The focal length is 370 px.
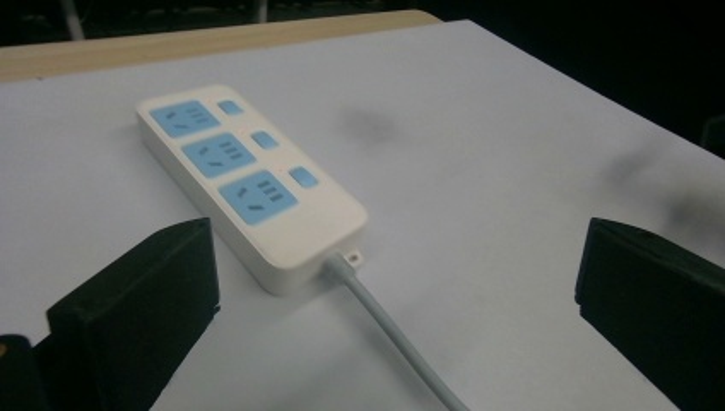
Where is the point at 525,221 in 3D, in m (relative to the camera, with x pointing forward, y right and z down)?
(0.299, 0.132, 0.013)

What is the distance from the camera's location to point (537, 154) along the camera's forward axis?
1.233 ft

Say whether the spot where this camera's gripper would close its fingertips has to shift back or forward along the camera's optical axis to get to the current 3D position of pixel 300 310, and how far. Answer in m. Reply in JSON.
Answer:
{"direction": "forward", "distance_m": 0.088}

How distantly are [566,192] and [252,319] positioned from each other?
0.974 ft

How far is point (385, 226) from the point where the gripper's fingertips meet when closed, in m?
0.146

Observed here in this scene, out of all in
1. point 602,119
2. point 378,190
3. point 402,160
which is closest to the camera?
point 378,190

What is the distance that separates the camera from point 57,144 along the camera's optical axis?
24.4 centimetres

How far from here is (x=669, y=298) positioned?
0.213ft

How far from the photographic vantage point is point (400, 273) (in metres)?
0.235

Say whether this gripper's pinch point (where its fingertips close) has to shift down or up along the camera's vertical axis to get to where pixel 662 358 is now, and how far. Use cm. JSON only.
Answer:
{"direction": "down", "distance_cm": 2.0}

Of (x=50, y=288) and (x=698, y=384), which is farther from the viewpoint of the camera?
(x=50, y=288)

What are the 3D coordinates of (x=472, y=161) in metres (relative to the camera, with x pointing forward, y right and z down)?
(0.340, 0.101, -0.040)

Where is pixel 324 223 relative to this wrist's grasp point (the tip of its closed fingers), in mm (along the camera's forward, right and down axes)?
(98, -32, 3)

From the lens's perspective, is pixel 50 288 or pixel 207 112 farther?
pixel 207 112

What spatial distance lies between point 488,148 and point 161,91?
0.978 ft

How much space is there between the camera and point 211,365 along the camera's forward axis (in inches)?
6.77

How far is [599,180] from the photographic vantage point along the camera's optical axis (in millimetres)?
369

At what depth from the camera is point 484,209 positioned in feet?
0.974

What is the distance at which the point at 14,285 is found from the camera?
0.176 m

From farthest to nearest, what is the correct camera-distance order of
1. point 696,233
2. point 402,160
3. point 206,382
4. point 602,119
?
point 602,119 > point 696,233 > point 402,160 > point 206,382

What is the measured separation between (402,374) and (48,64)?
0.396 meters

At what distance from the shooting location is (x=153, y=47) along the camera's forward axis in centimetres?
39.0

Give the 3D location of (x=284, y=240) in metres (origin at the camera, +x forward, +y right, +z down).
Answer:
(0.196, -0.041, 0.018)

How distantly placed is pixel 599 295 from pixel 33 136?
0.322 metres

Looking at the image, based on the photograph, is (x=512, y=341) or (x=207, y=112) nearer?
(x=512, y=341)

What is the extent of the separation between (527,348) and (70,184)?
0.960 ft

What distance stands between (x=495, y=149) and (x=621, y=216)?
0.127 meters
